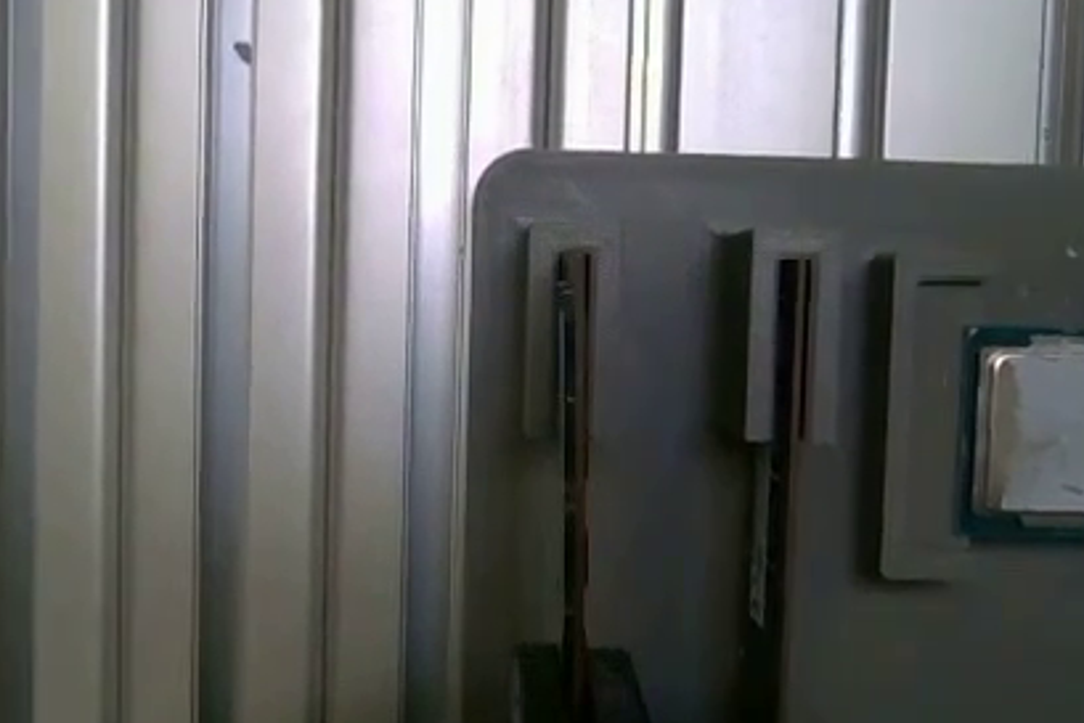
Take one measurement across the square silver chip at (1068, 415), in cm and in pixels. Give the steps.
True span ~ 3.3 cm
Edges: (1063, 521), (1072, 336)
Span in pixels = sqrt((1072 - 1063)**2 + (521 - 336)**2) = 185 px
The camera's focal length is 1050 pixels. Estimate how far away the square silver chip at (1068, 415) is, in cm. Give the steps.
Depth = focal length * true span / span in pixels = 1050 * 3.3 / 185 = 18.7 cm
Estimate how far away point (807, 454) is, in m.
0.190
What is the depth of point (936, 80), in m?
0.197
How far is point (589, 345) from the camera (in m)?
0.183
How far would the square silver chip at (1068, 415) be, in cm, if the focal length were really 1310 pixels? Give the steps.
Depth = focal length * true span / span in pixels = 1310 * 3.3 / 185 = 23.4 cm
